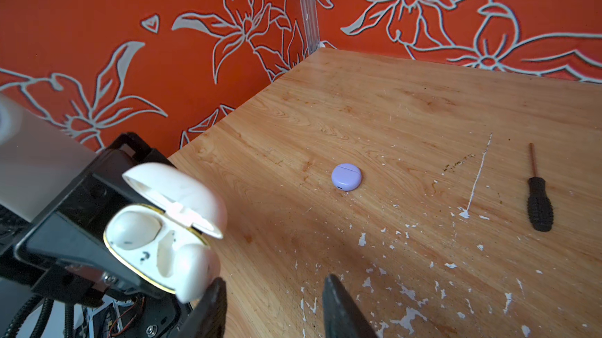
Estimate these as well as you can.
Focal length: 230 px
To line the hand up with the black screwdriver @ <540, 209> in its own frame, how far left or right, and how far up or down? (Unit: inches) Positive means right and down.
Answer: +13.0, +3.9
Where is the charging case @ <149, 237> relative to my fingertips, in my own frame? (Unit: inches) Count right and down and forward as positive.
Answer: -2.1, -0.5, +0.5
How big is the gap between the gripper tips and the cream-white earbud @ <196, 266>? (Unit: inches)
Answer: 1.2
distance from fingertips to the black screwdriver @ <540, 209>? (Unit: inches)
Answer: 15.0
